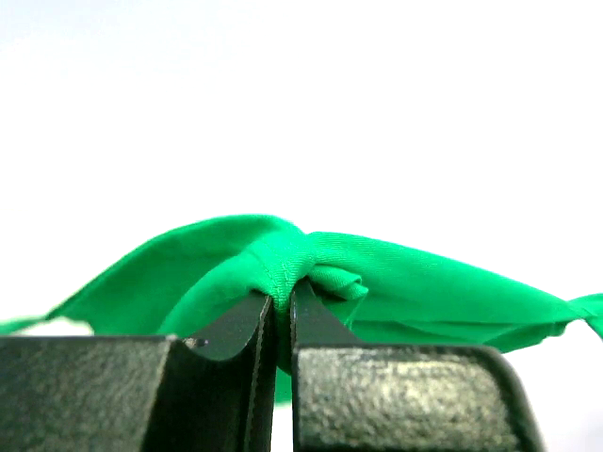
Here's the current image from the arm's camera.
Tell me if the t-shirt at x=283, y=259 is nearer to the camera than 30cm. yes
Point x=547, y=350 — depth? 66.2cm
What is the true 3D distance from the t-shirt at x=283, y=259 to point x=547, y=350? 73.2cm
